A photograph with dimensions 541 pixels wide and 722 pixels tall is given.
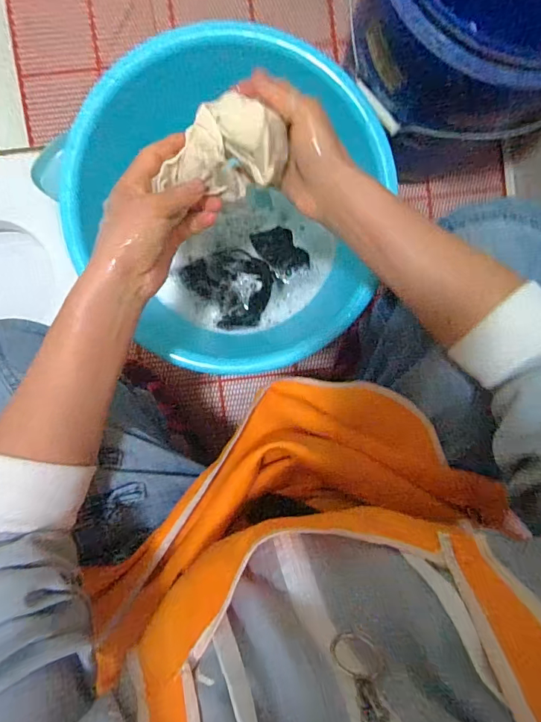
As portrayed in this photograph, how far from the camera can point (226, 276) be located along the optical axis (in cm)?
56.2

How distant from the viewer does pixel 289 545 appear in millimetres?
243

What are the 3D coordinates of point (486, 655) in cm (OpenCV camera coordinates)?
(8.4, 11.5, 16.5)

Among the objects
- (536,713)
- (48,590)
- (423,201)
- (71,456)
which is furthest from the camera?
(423,201)

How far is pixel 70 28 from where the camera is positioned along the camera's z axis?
79.5 centimetres

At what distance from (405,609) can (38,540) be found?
22.1 centimetres

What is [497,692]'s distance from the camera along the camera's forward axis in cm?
15.5

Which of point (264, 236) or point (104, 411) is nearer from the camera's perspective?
point (104, 411)

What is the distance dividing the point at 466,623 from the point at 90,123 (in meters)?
0.509

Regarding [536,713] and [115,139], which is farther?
[115,139]

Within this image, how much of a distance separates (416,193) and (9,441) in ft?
2.456

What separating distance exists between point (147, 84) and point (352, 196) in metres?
0.267

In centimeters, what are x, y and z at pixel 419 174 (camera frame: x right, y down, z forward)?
(26.6, -33.3, 75.8)

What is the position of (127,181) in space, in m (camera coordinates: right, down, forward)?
(-0.110, -0.138, 0.327)

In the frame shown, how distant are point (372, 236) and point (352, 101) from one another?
0.632 feet

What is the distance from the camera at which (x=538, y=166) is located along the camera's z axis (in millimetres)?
690

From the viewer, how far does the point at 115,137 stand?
44.7 centimetres

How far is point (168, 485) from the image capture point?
0.405m

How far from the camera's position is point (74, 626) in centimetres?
24.5

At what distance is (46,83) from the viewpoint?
78.5 centimetres

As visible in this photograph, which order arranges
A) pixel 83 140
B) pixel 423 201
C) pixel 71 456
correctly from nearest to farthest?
pixel 71 456, pixel 83 140, pixel 423 201

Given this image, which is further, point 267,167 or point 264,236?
point 264,236

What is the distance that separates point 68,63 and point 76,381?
80.0 cm
